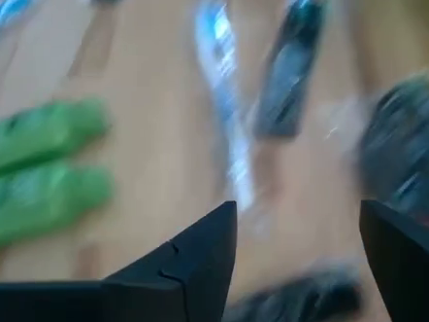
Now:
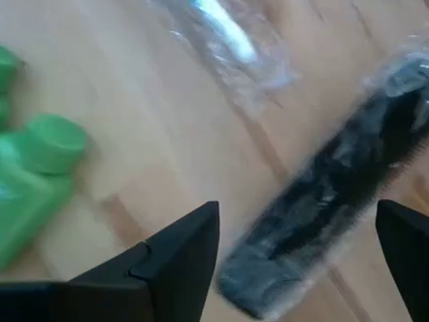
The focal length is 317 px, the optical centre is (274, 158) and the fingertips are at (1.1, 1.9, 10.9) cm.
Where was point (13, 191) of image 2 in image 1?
[39, 202]
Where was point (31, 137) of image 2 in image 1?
[78, 175]
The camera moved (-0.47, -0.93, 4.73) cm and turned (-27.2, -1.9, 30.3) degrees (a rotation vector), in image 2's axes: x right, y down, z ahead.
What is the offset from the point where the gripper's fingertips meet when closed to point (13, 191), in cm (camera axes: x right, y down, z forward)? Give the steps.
Same point in image 1: (39, 202)
Lens distortion: small
With the camera's turn undone = (39, 202) rotated by (27.2, 1.9, -30.3) degrees = (76, 163)
Parallax in x = 76 - 13 = 63 px
Pixels from centre = 76 - 274 = -198 px
Depth = (focal length * move right - pixels from centre * move ahead) / parallax = (317 * (-0.47) - (-198) * 4.73) / 63 = (-148.99 - (-936.54)) / 63 = 787.55 / 63 = 12.5 cm
Right of the camera ~ -10.5 cm
Down from the camera ~ 1.3 cm
Offset = (right, down, depth) - fingertips = (-10.5, 1.3, 12.5) - (1.1, 1.9, 10.9) = (-11.6, -0.6, 1.6) cm
Between the fingers? no
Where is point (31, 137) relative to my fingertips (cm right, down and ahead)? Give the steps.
Same point in image 1: (78, 175)
Lens distortion: small
With the camera's turn undone = (78, 175) rotated by (27.2, 1.9, -30.3) degrees = (86, 124)
Parallax in x = 86 - 31 = 55 px
Pixels from centre = 86 - 274 = -188 px
Depth = (focal length * move right - pixels from centre * move ahead) / parallax = (317 * (-0.47) - (-188) * 4.73) / 55 = (-148.99 - (-889.24)) / 55 = 740.25 / 55 = 13.5 cm
Right of the camera ~ -10.5 cm
Down from the camera ~ -0.9 cm
Offset = (right, down, depth) - fingertips = (-10.5, -0.9, 13.5) - (1.1, 1.9, 10.9) = (-11.6, -2.8, 2.6) cm
Between the fingers? no
